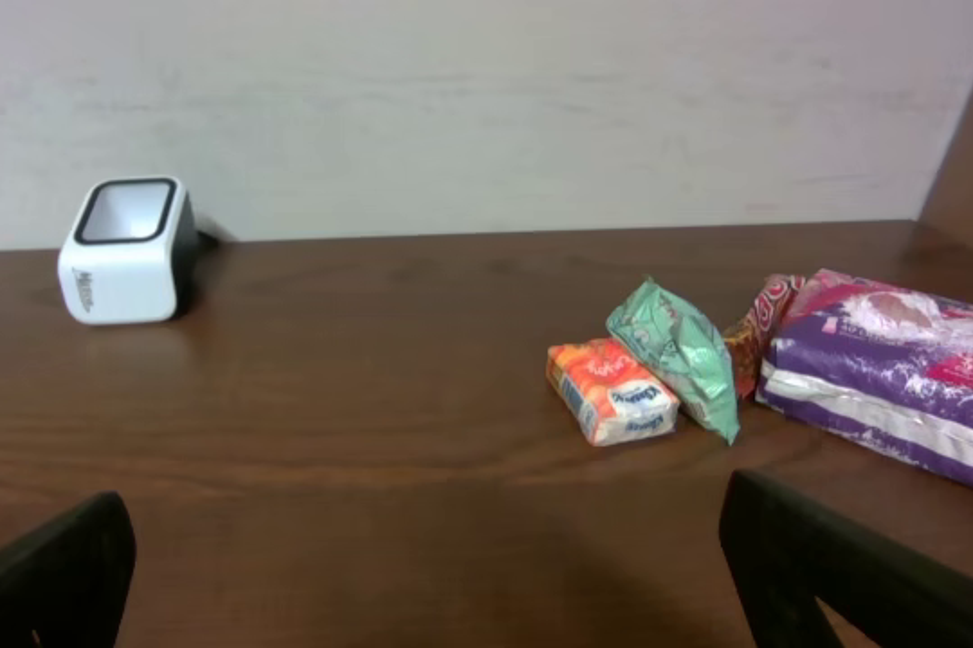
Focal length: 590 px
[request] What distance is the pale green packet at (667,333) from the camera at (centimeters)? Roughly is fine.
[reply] 36
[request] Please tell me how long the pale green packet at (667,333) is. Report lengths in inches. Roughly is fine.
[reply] 4
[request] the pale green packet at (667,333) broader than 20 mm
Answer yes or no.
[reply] Yes.
